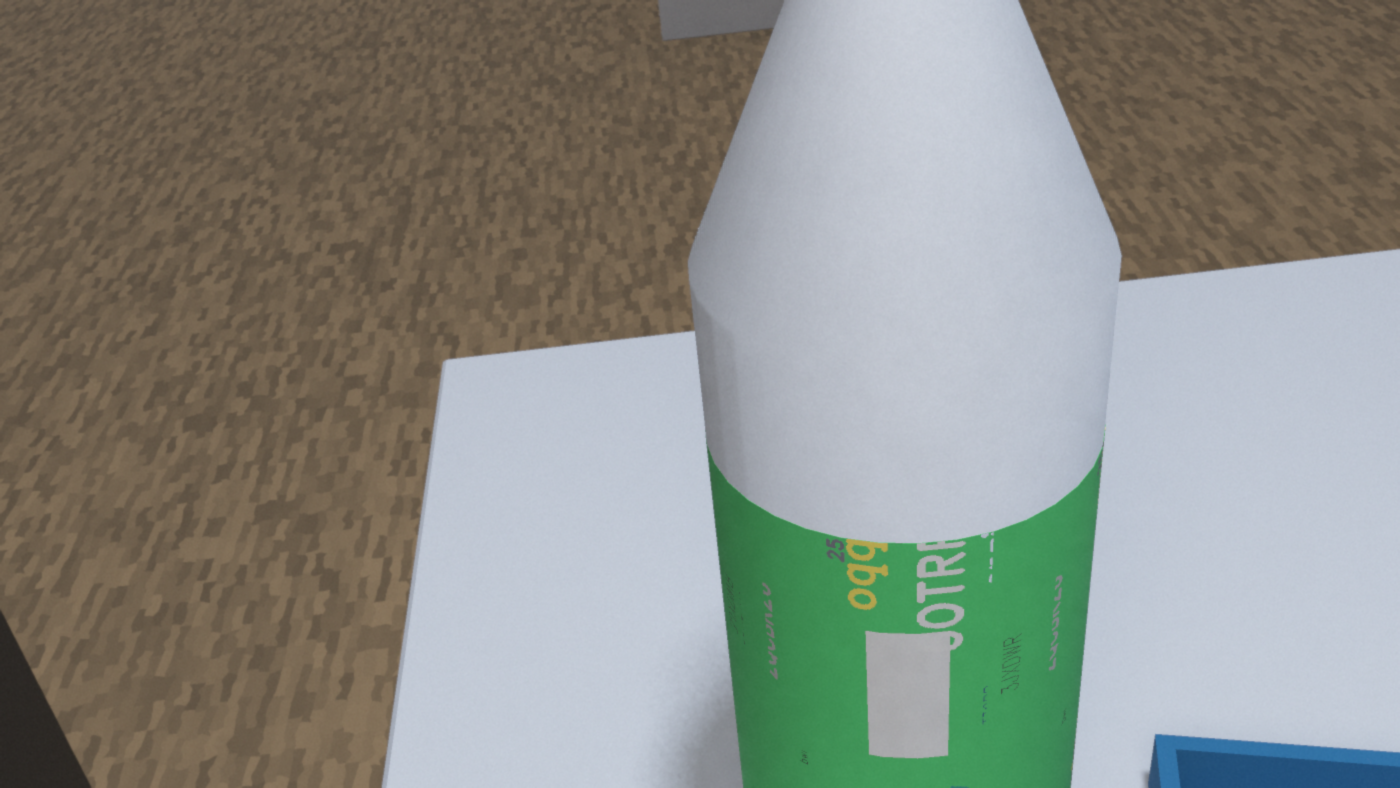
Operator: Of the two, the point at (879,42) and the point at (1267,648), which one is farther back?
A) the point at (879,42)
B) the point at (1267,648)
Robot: B) the point at (1267,648)
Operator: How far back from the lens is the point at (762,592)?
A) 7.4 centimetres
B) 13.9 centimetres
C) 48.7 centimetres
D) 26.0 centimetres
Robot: D) 26.0 centimetres
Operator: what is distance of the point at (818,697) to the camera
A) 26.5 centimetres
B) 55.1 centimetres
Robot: A) 26.5 centimetres
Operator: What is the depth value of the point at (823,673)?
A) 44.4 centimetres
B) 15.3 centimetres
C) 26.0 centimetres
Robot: C) 26.0 centimetres
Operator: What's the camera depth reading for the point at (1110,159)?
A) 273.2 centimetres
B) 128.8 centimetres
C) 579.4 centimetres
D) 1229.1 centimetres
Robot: A) 273.2 centimetres
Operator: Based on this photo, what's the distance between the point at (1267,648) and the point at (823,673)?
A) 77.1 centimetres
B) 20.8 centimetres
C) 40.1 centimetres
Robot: B) 20.8 centimetres
